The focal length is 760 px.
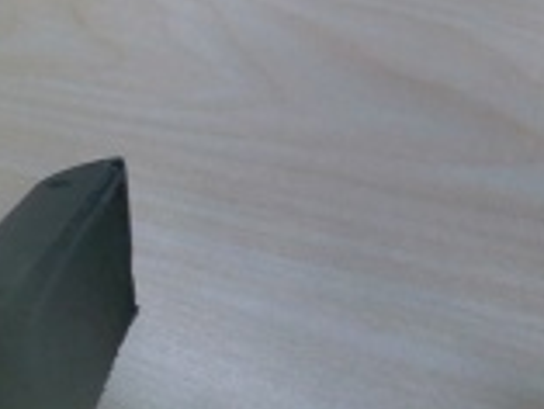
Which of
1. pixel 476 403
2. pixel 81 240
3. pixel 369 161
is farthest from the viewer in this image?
pixel 369 161

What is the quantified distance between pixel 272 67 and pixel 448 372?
75mm

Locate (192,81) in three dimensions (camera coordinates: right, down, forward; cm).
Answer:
(-1.7, -2.7, 16.4)

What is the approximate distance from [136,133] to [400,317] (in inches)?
2.60

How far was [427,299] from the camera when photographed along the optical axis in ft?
0.435

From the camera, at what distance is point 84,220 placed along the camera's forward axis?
0.274ft

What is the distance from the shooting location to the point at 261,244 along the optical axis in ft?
0.463

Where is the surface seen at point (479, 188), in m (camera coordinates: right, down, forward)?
(0.040, -0.003, 0.143)

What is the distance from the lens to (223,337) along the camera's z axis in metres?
0.132

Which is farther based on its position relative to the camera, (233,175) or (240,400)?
(233,175)

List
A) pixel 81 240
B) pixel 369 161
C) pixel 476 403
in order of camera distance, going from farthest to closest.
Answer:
pixel 369 161, pixel 476 403, pixel 81 240

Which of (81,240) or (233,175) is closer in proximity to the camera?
(81,240)

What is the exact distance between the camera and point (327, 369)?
12.8 centimetres

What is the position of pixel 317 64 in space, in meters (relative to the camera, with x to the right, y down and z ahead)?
(0.010, -0.031, 0.164)

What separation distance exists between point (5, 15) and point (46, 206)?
0.111 m

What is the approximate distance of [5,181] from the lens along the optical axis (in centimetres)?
15.4

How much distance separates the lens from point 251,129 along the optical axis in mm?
156

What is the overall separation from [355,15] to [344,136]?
0.035 metres

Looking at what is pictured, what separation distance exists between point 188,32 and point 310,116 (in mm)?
37

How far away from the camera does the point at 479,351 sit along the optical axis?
0.416 feet

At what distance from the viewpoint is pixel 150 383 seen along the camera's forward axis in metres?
0.129

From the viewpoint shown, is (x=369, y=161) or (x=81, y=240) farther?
(x=369, y=161)

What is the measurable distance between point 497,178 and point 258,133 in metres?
0.049
